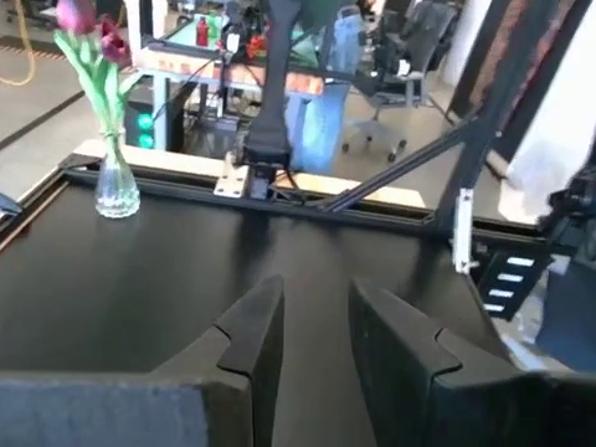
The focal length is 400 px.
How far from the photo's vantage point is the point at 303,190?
0.817 m

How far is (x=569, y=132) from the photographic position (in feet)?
8.466

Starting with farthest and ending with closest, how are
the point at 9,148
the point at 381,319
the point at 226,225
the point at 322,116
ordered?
the point at 9,148, the point at 322,116, the point at 226,225, the point at 381,319

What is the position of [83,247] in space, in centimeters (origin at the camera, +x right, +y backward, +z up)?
(-32.6, -59.8, -3.7)

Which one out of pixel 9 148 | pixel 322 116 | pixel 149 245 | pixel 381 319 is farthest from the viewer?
pixel 9 148

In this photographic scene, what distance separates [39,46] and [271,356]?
5.606m

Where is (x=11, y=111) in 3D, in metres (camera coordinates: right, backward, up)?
(-2.232, -3.032, 0.876)

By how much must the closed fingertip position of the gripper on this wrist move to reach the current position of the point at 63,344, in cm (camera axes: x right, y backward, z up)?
(-28.0, -34.7, -12.2)

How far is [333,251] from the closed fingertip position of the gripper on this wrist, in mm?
594

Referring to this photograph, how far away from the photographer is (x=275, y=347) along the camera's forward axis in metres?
0.081

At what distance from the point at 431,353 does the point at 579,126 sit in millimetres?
3029

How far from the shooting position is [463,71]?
13.278ft

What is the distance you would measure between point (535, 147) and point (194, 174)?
284.7 cm

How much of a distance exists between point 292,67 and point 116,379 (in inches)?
73.85

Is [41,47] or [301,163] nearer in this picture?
[301,163]

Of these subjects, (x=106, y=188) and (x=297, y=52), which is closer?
(x=106, y=188)

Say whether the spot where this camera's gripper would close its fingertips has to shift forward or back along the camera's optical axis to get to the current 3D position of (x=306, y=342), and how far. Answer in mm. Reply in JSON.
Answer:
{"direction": "forward", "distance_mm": 414}

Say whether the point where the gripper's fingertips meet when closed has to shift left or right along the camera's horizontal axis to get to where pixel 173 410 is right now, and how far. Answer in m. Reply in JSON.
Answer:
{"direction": "left", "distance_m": 0.017}

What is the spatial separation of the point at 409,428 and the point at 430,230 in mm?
759

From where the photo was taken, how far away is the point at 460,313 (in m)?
0.620

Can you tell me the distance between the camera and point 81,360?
0.443 metres

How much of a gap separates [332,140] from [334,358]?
1.874 meters

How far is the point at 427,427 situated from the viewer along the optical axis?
6.3 cm

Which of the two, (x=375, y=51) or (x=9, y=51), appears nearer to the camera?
(x=375, y=51)

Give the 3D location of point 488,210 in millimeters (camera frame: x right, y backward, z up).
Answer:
(1316, -2826, 89)

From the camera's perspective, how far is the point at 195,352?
2.50 inches

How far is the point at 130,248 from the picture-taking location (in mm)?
614
